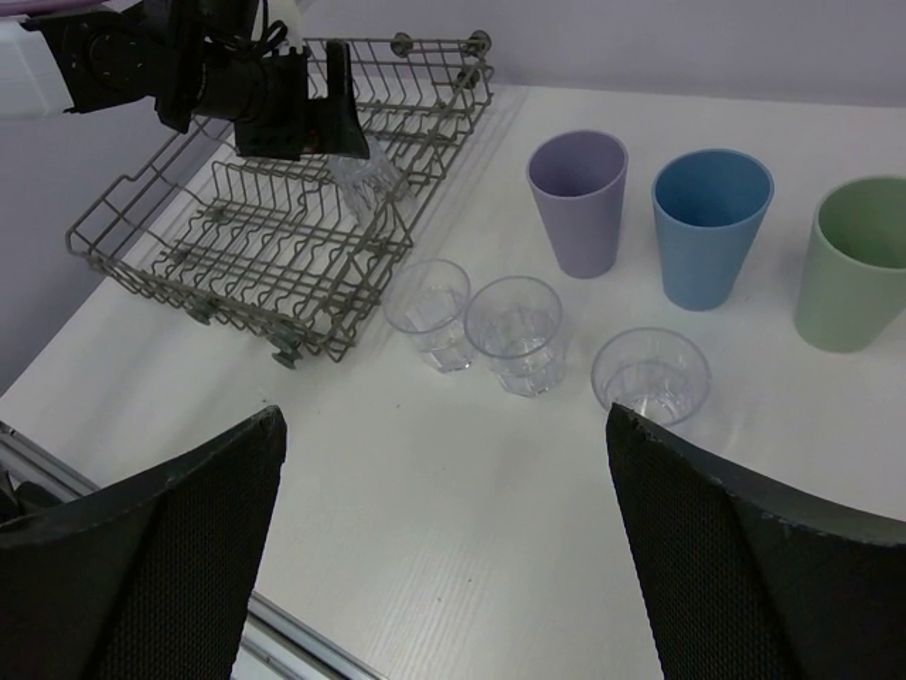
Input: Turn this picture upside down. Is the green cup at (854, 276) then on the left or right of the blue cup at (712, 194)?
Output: Left.
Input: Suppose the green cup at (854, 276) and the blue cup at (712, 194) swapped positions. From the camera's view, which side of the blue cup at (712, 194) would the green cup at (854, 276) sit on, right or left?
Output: Left.
